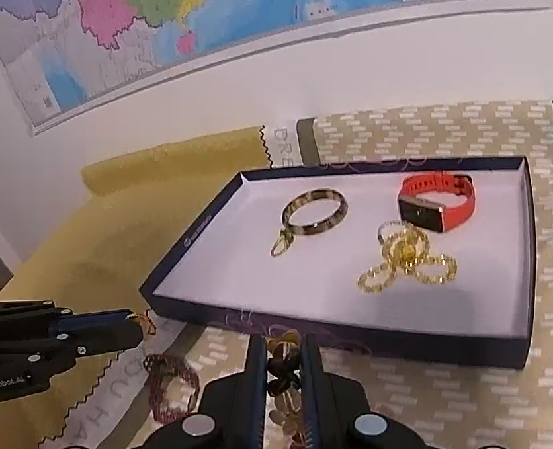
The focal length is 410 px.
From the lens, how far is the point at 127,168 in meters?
0.655

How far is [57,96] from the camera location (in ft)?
2.181

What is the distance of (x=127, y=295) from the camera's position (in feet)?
1.279

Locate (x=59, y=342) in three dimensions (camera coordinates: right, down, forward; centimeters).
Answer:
(-11.8, 6.3, 19.2)

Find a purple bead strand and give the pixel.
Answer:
(170, 381)

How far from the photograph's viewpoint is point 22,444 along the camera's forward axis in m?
0.260

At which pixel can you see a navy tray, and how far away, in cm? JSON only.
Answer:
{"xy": [375, 341], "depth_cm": 22.6}

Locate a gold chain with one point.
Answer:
(402,268)

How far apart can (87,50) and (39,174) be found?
45.1cm

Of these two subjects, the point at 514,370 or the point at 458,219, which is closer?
the point at 514,370

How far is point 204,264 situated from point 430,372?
23.4cm

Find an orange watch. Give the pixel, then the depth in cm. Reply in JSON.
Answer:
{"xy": [422, 214], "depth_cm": 30.4}

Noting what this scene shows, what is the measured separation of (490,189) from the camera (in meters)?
0.315

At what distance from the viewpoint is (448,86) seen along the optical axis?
0.383 meters

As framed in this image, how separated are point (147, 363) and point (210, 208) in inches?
6.79

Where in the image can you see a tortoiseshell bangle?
[287,215]

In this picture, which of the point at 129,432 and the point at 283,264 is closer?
the point at 129,432

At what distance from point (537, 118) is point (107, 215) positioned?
584mm

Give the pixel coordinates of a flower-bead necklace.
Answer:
(282,385)

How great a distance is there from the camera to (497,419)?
0.567 ft

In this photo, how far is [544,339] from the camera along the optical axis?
196 millimetres

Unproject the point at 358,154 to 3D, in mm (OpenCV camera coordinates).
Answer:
(93, -81, 455)

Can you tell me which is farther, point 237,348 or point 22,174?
point 22,174
